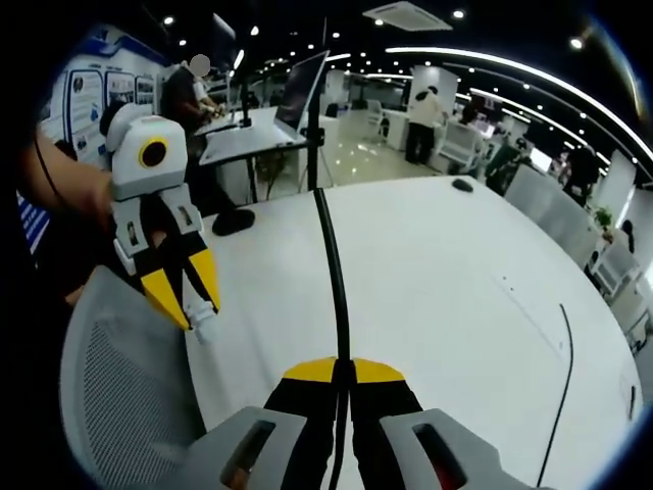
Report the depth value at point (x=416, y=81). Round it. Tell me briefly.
Somewhere near 13 feet.
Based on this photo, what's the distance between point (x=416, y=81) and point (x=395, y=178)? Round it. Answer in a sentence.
I'd say 13 feet.
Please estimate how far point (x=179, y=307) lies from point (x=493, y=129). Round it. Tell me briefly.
Looks like 13 feet.
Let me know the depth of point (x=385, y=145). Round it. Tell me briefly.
Estimated at 13 feet.
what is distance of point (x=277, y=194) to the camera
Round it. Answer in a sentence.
It's roughly 7 feet from the lens.
